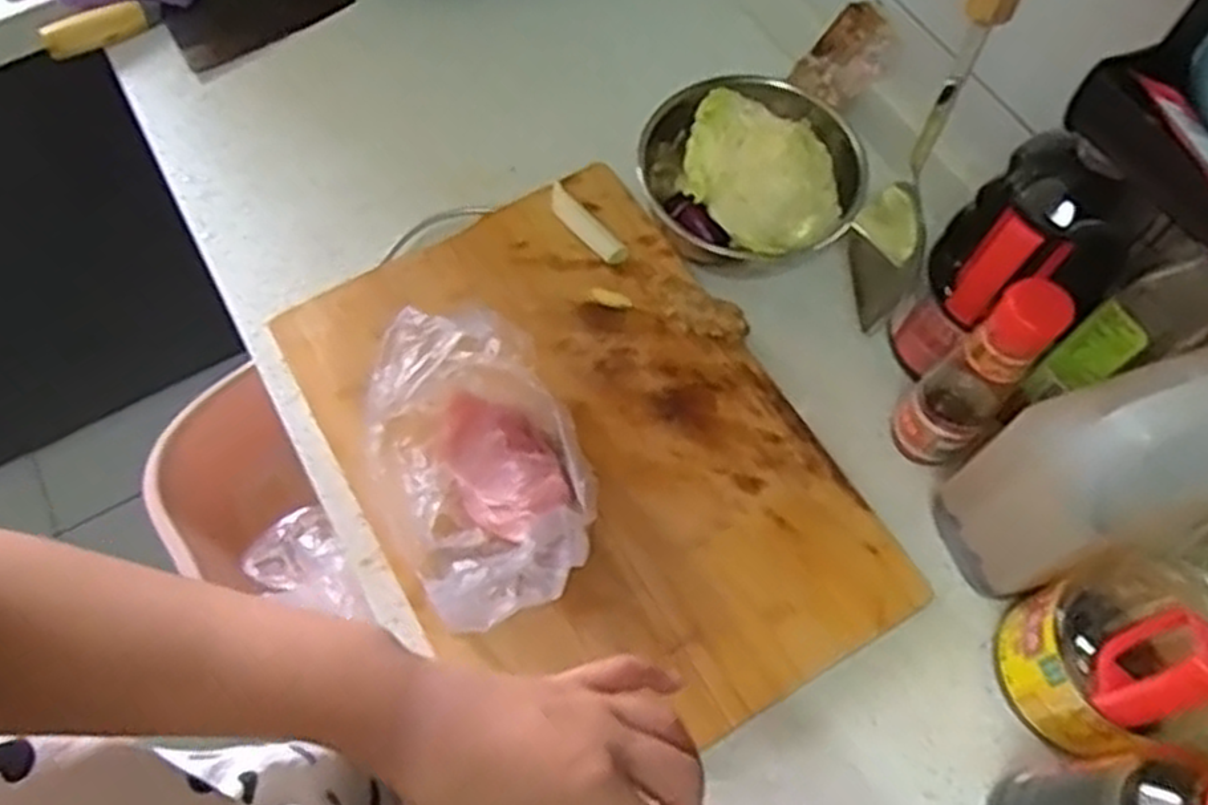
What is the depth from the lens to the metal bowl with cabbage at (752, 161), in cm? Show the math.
Edge pixels: (638, 171), (868, 171)
True size across the view ≈ 17.3 cm
Size in pixels = 868 - 638 = 230 px
Focal length ≈ 960 px
Distance from the camera = focal length * true size / size in pixels = 960 * 17.3 / 230 = 72.2 cm
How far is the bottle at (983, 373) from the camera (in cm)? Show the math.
Edge pixels: (903, 457), (1068, 292)
True size across the view ≈ 14.3 cm
Size in pixels = sqrt((1068 - 903)^2 + (457 - 292)^2) = 233 px
Distance from the camera = focal length * true size / size in pixels = 960 * 14.3 / 233 = 58.9 cm
